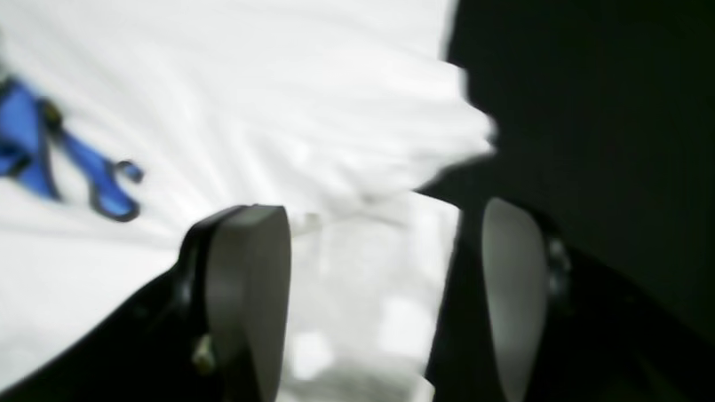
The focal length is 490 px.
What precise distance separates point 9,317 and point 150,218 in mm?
61

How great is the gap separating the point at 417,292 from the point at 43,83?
17.8 centimetres

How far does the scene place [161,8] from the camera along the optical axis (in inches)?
8.99

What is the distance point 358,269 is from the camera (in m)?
0.209

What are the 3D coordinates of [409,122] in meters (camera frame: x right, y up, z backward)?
(0.025, 0.036, -0.234)

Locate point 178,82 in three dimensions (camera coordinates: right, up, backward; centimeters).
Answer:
(-7.7, 5.0, -22.1)

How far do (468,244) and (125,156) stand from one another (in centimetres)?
15.3

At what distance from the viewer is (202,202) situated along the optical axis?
8.18 inches

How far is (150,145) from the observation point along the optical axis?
211 mm

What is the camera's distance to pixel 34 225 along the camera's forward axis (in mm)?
194

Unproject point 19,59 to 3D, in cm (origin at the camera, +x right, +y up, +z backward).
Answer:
(-13.8, 5.7, -21.2)

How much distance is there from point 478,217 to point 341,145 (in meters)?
0.072

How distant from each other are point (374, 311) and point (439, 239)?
0.147ft

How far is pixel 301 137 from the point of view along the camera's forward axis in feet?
0.733

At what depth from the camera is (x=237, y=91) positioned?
0.225 metres

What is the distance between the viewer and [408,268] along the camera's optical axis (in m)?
0.213

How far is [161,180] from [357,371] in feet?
0.374

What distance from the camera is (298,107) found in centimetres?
22.7
